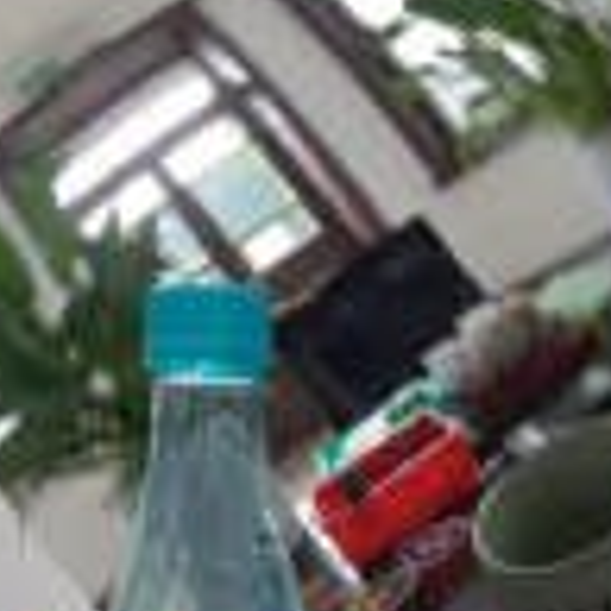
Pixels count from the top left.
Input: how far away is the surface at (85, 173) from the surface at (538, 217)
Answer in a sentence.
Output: The 3D distance between the surface at (538, 217) and the surface at (85, 173) comes to 3.07 m.
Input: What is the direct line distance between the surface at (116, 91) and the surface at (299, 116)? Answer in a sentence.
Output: The distance separating the surface at (116, 91) and the surface at (299, 116) is roughly 1.33 m.
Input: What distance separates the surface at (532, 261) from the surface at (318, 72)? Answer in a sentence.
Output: The surface at (318, 72) lies at a distance from the surface at (532, 261) of about 1.79 m.
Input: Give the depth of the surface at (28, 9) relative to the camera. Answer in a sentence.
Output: Seen from the camera, the surface at (28, 9) lies at a depth of 2.71 m.
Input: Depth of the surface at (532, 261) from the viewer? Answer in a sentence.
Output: The surface at (532, 261) lies at roughly 3.37 m from the camera.
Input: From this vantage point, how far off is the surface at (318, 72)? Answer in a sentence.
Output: The photo places the surface at (318, 72) at a depth of 3.34 m.
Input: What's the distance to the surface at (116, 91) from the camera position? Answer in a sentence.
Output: The z-distance from the camera to the surface at (116, 91) is 3.57 m.
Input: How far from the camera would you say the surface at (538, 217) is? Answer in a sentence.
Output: The photo places the surface at (538, 217) at a depth of 3.36 m.
